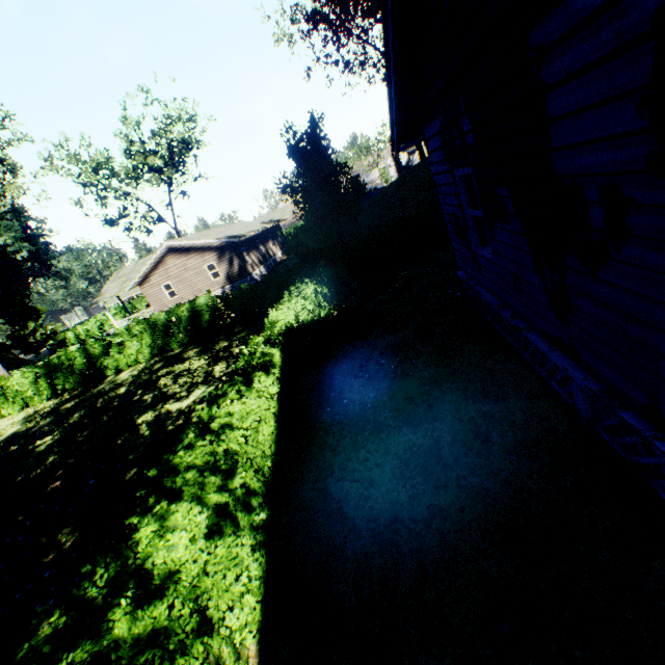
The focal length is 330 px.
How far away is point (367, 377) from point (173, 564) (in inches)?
217

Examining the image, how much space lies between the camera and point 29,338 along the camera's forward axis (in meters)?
56.6

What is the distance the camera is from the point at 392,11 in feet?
14.8

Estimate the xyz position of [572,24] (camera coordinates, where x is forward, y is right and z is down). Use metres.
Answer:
(2.26, 1.63, -2.09)

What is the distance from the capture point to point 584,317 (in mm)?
3459

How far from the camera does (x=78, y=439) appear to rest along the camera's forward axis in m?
12.6

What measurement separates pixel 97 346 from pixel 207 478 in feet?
67.0

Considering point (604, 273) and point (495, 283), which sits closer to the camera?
point (604, 273)

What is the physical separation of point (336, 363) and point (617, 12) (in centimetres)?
808

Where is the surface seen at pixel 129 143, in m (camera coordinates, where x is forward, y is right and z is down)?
(41.97, -25.64, -23.80)

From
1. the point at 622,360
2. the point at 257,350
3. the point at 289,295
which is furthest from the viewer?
the point at 289,295

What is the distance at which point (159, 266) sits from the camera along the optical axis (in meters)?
31.2

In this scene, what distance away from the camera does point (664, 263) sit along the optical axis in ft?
7.26

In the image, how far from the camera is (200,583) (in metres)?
3.22

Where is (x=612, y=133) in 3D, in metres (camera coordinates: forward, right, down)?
(2.25, 1.90, -1.35)

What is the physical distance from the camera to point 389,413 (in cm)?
643

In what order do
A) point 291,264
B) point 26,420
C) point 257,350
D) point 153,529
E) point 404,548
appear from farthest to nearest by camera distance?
point 291,264, point 26,420, point 257,350, point 404,548, point 153,529

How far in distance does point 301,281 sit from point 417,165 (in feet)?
91.2

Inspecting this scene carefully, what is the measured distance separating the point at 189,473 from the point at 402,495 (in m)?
2.87

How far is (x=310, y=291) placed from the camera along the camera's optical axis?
11.0 m

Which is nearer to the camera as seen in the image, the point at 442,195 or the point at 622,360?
the point at 622,360

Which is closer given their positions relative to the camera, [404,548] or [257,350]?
[404,548]

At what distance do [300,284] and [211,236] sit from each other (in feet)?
75.7
